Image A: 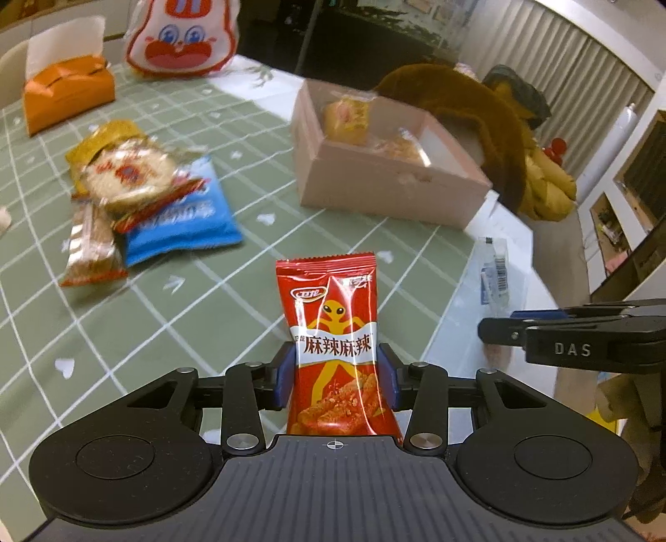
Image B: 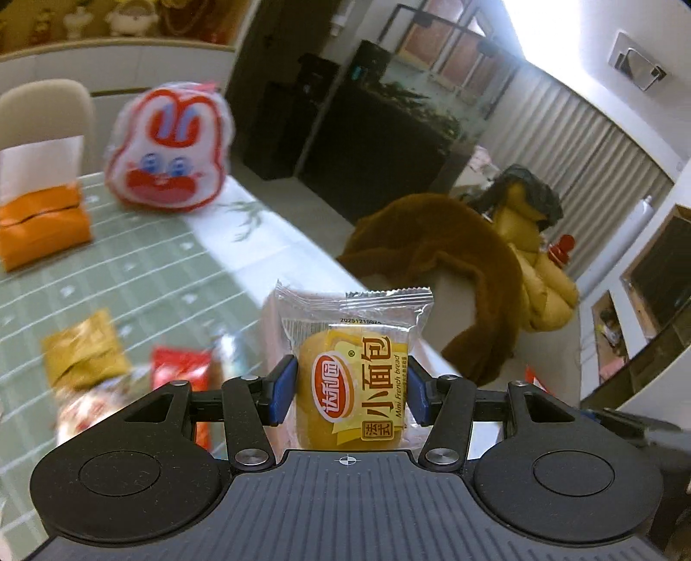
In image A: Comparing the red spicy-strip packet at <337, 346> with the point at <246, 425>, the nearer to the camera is the point at <246, 425>.
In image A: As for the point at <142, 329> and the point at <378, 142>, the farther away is the point at <378, 142>.
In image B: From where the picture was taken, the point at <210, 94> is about 40 cm away.
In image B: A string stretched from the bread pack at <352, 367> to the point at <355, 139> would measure 226 cm.
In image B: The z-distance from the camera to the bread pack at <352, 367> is 12 cm.
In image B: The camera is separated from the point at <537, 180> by 185 cm.
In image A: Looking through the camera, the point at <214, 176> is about 26 cm away.
